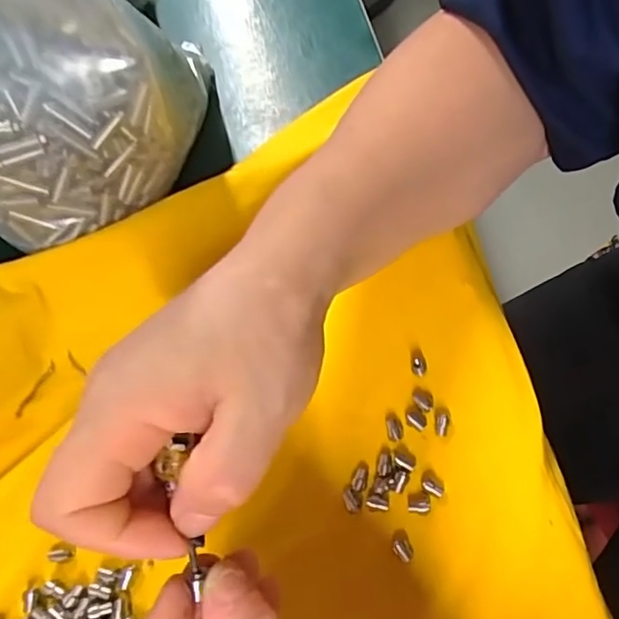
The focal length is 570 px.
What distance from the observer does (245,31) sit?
0.385m

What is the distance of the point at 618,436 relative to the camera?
0.378m

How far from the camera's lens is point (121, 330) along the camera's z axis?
12.58 inches

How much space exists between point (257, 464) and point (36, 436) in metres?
0.183

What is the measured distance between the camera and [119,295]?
0.314 metres

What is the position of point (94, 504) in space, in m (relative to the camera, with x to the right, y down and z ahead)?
(-0.058, 0.056, 0.172)

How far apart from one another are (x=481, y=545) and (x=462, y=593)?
2.2cm

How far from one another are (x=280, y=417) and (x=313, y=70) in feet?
0.849

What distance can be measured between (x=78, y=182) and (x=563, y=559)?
0.279 meters

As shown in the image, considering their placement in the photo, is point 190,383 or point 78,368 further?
point 78,368

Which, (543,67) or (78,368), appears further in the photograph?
(78,368)

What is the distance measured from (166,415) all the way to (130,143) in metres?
0.159

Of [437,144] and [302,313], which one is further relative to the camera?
[437,144]

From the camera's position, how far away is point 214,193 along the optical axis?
31.4cm

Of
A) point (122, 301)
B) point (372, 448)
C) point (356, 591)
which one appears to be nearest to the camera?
point (356, 591)

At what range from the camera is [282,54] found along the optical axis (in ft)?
1.233

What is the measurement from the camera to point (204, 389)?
18.0 cm

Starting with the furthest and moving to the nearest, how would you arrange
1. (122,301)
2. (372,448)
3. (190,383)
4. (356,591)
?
(122,301) → (372,448) → (356,591) → (190,383)

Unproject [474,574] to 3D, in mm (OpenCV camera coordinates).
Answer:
(73, 118, 234)

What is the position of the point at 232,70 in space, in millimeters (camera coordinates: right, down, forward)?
(-43, -147, 379)

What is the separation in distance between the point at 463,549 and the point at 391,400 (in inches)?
3.01

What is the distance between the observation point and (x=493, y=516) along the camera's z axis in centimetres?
24.1

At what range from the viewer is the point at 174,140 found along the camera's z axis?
0.312 metres
